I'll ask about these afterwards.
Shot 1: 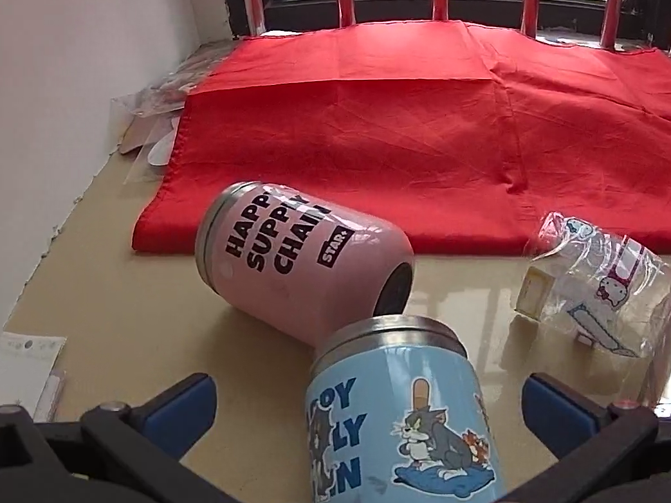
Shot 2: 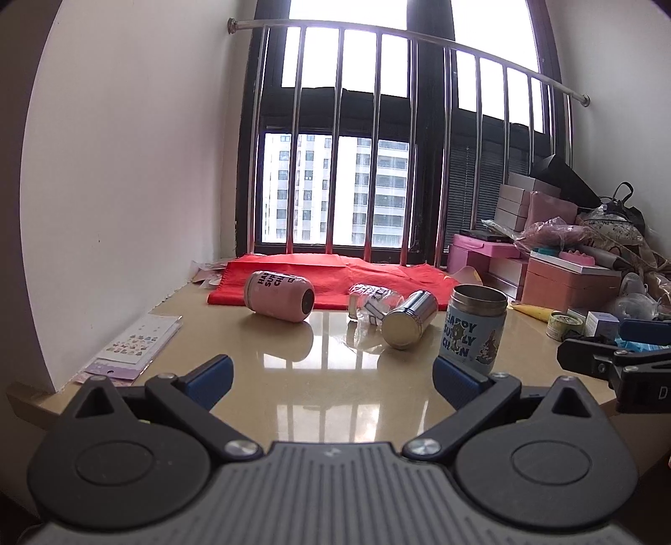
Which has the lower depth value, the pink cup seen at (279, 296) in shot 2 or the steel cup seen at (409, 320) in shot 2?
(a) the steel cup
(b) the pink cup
a
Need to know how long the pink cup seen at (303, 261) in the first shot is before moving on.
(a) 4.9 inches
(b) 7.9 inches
a
